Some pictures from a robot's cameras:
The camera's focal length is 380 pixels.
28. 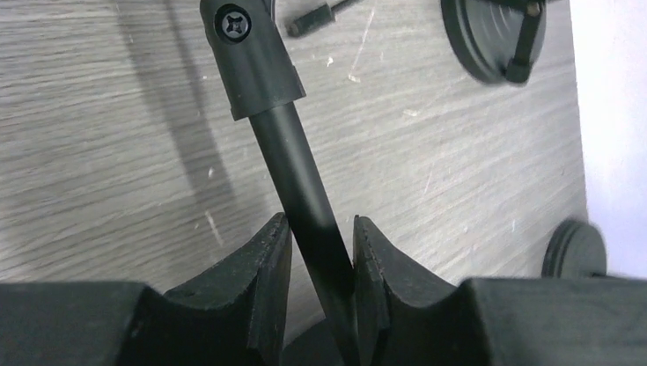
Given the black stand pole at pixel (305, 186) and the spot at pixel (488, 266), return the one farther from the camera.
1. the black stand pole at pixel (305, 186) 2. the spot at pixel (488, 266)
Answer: 2
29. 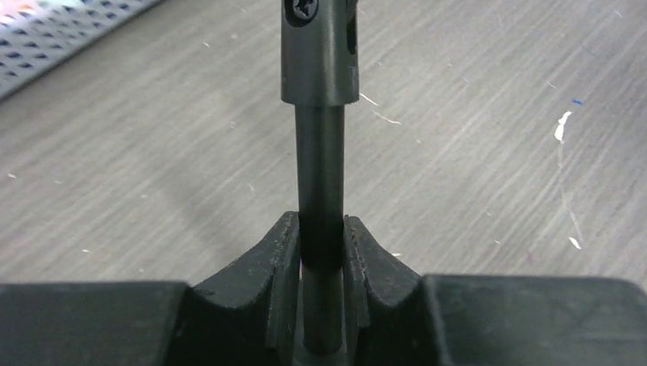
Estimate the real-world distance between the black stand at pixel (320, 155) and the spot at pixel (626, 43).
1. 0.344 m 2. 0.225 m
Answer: 1
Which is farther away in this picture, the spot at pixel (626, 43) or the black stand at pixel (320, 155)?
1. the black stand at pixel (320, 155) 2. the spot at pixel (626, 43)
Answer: 2
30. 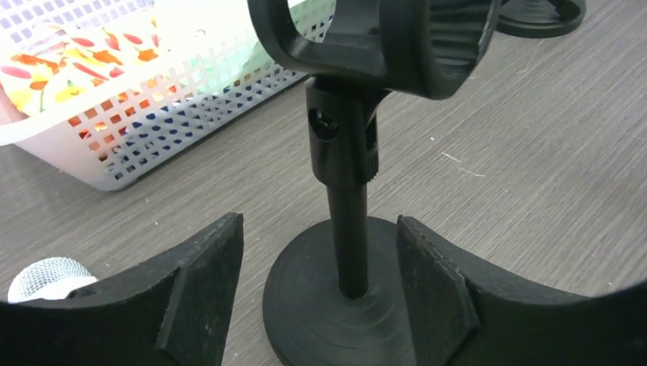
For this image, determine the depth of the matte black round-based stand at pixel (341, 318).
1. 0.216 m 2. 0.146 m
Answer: 1
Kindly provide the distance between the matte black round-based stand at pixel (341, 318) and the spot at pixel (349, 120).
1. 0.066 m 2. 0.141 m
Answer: 2
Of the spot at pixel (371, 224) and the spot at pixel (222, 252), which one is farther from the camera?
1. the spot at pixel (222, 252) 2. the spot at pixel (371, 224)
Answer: 2
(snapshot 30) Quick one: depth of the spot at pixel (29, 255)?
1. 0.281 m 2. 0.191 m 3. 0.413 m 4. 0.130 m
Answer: 1
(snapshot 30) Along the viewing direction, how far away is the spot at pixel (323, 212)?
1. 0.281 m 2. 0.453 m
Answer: 1
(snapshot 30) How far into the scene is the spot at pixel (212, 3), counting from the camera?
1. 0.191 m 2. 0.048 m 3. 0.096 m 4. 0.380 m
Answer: 4
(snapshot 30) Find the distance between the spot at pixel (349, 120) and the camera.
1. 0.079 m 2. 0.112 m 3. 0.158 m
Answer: 2
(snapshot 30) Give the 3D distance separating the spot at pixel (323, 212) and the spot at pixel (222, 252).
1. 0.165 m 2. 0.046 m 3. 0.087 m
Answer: 1
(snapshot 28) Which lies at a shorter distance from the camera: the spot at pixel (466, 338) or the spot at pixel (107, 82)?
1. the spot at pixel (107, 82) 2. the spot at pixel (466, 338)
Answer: 2
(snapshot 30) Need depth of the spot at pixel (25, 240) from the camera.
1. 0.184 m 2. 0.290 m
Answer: 2
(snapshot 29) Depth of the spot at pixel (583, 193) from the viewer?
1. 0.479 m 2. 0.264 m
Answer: 2
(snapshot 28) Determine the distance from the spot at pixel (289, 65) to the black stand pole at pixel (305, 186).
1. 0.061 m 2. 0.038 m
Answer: 2
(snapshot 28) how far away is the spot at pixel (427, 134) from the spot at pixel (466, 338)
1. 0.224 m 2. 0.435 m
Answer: 1
